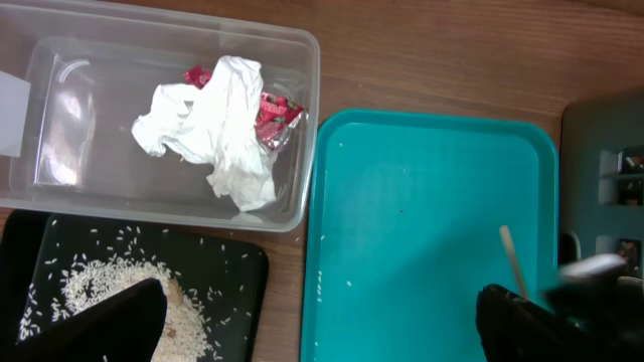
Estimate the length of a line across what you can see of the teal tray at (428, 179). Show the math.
Real size ≈ 30.4 cm
Edge pixels: (308, 234), (555, 249)
Size in the image = √((555 − 308)² + (249 − 234)²) = 247 px
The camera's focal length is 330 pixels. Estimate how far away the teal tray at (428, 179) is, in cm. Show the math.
Depth = focal length × real size / size in the image = 330 × 30.4 / 247 = 40.6 cm
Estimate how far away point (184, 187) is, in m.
0.381
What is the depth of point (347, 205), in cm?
39.3
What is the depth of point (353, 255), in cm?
38.9
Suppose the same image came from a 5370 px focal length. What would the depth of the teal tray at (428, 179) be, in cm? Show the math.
Depth = focal length × real size / size in the image = 5370 × 30.4 / 247 = 660.9 cm
